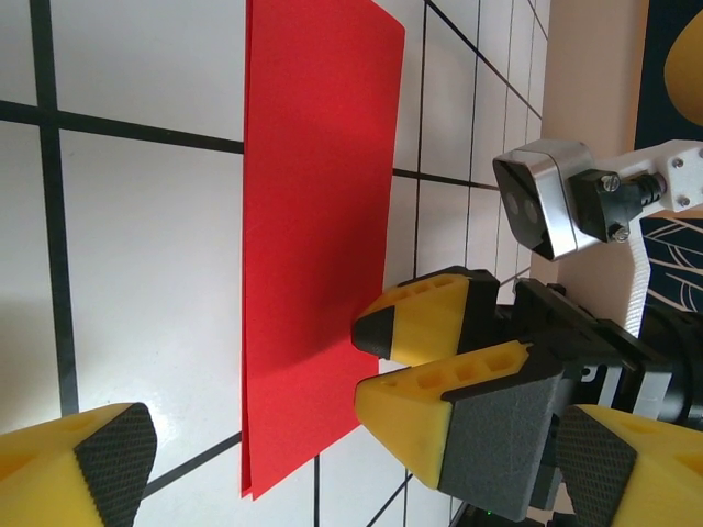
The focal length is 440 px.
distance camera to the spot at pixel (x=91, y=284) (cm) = 10.6
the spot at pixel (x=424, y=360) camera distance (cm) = 21.9
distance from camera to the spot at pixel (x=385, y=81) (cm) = 21.6
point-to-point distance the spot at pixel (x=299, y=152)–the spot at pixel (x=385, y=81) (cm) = 7.9
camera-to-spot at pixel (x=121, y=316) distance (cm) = 11.3
